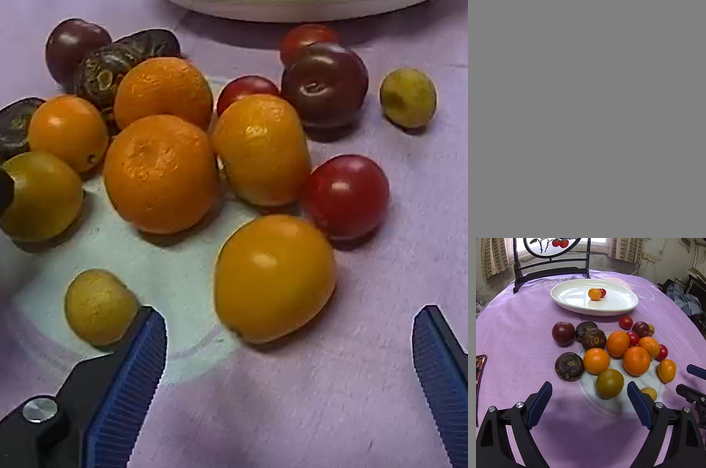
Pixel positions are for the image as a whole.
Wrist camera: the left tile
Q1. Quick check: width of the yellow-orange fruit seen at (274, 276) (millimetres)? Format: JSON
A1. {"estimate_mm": 42}

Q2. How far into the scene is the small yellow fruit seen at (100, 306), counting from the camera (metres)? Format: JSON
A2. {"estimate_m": 0.15}

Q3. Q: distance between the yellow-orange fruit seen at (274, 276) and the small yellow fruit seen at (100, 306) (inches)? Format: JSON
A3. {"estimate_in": 2}

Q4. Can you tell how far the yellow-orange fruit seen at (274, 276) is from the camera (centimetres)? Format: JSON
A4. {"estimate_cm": 14}

